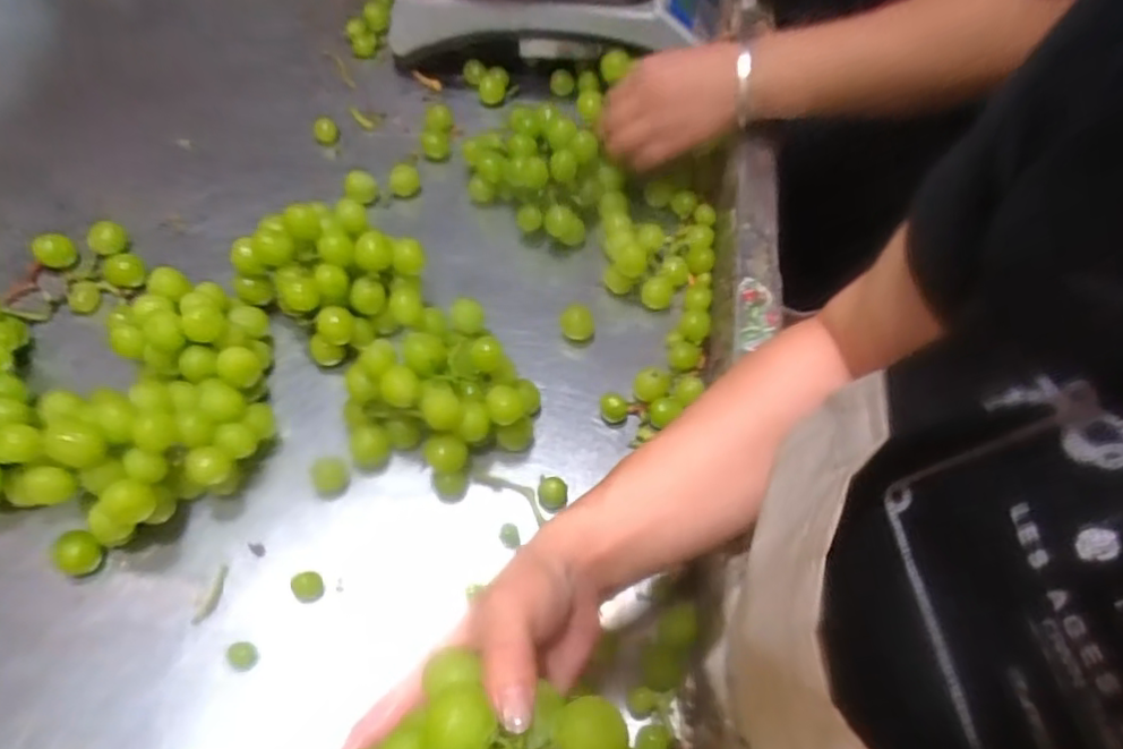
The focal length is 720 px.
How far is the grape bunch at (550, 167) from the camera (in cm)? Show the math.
Endpoints: (472, 137), (598, 223)
Physical size ≈ 13.2 cm
Apparent size = √((598 − 472)² + (223 − 137)²) = 153 px
Depth = focal length × physical size / apparent size = 720 × 13.2 / 153 = 62.1 cm
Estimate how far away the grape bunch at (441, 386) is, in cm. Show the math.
Endpoints: (353, 460), (506, 353)
Physical size ≈ 13.5 cm
Apparent size = √((506 − 353)² + (460 − 353)²) = 187 px
Depth = focal length × physical size / apparent size = 720 × 13.5 / 187 = 52.0 cm
